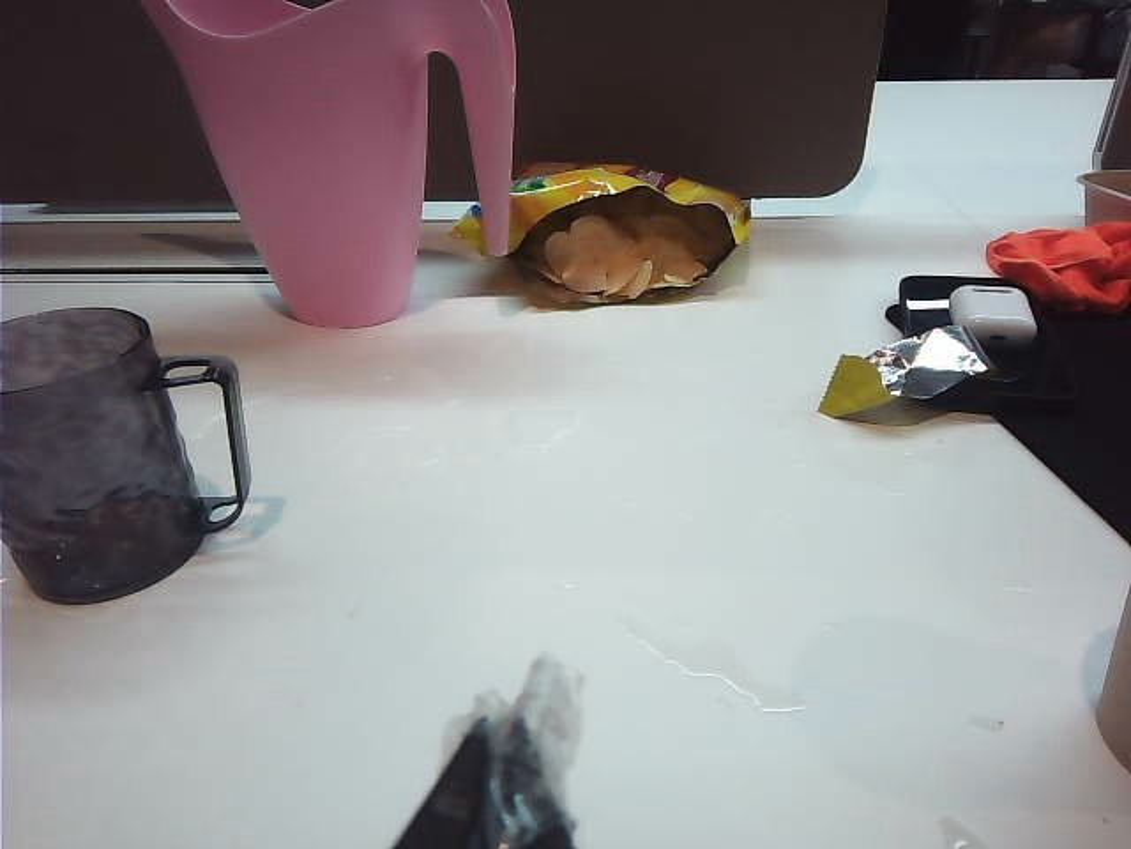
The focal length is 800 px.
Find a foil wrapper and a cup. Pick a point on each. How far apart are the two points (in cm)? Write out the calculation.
Foil wrapper: at (893, 375), depth ≈ 41.5 cm
Cup: at (89, 451), depth ≈ 29.6 cm
Difference across the image ≈ 34.3 cm
Depth difference = 41.5 - 29.6 = 11.9 cm
Total distance = sqrt(difference across the image^2 + depth difference^2) = sqrt(34.3^2 + 11.9^2) = 36.3 cm
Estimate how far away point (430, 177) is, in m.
0.72
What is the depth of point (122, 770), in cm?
25.9
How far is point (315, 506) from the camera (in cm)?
37.7
